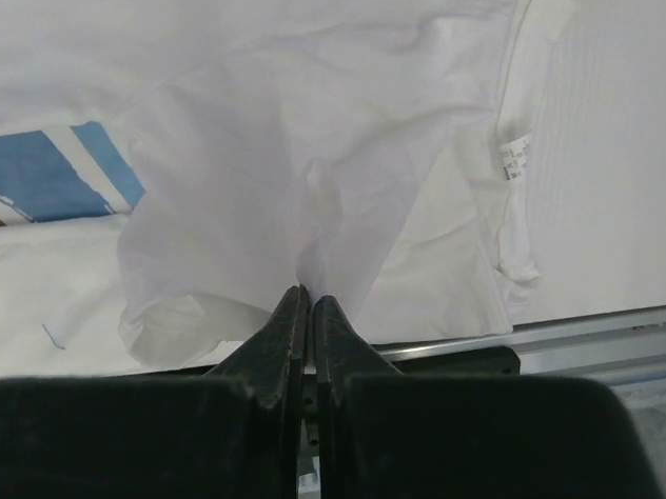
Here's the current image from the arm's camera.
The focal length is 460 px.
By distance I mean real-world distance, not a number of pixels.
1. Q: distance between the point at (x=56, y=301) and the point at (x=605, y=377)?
Estimated: 381 millimetres.
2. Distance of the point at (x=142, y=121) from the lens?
The camera is 224 millimetres from the point at (x=142, y=121).
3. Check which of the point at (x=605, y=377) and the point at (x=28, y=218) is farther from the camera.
That would be the point at (x=605, y=377).
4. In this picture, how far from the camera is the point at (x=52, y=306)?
It's roughly 267 millimetres from the lens.
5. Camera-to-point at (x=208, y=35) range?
The depth is 216 millimetres.
